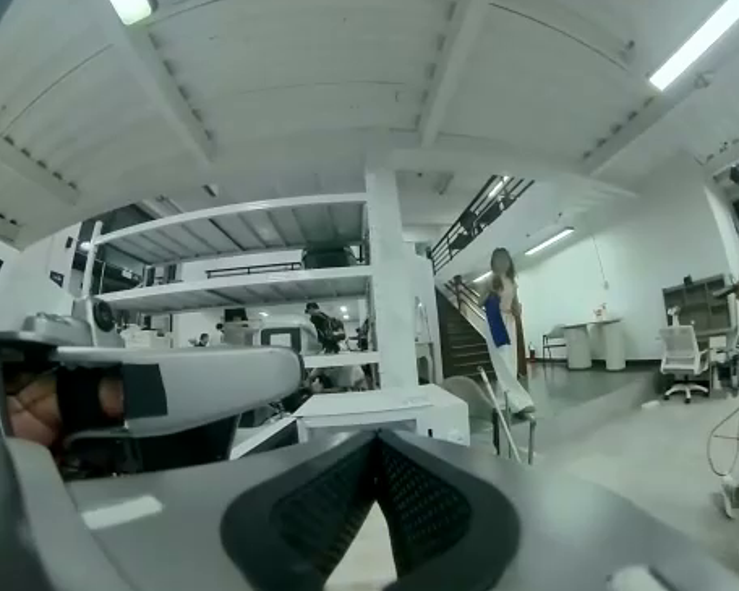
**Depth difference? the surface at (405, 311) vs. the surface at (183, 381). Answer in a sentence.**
The depth of the surface at (405, 311) exceeds that of the surface at (183, 381) by 1.51 metres.

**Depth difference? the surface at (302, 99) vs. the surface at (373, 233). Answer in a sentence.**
The depth of the surface at (302, 99) exceeds that of the surface at (373, 233) by 0.35 metres.

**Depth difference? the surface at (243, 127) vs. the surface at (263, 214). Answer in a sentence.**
The depth of the surface at (243, 127) exceeds that of the surface at (263, 214) by 0.39 metres.

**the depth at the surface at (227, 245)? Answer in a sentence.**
The range from the camera to the surface at (227, 245) is 1.66 metres.

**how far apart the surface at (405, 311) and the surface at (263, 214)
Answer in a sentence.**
distance from the surface at (405, 311) to the surface at (263, 214) is roughly 1.05 metres

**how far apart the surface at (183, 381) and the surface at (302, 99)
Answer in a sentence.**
distance from the surface at (183, 381) to the surface at (302, 99) is roughly 2.19 metres

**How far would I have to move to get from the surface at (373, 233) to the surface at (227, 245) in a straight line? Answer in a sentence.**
Going straight from the surface at (373, 233) to the surface at (227, 245) covers 1.14 metres.

